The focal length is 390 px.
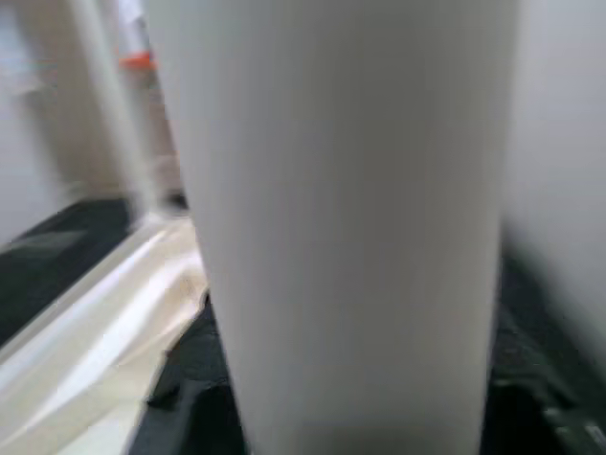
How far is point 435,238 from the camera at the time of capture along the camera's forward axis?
0.164 feet

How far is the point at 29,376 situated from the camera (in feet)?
1.045

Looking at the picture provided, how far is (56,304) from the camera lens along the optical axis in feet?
1.299

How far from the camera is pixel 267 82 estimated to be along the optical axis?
4.2 centimetres

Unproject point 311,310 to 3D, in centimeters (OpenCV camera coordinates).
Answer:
(0.1, 1.2, 5.5)

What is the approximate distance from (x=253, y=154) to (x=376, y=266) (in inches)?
0.84

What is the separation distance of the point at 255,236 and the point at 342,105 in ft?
0.067

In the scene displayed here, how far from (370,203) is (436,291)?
1.7 cm

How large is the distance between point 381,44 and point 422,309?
0.114 feet

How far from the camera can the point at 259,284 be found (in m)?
0.055

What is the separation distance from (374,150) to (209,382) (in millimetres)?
45

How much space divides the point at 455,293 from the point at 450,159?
0.065 feet

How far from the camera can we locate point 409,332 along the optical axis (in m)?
0.056

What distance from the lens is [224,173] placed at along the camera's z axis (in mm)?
49

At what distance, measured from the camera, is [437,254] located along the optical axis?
2.01 inches

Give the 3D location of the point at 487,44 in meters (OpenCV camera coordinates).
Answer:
(0.020, -0.020, 0.042)

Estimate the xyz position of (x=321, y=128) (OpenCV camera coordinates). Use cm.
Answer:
(0.2, -1.1, 4.4)

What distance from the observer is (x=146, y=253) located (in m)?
0.489
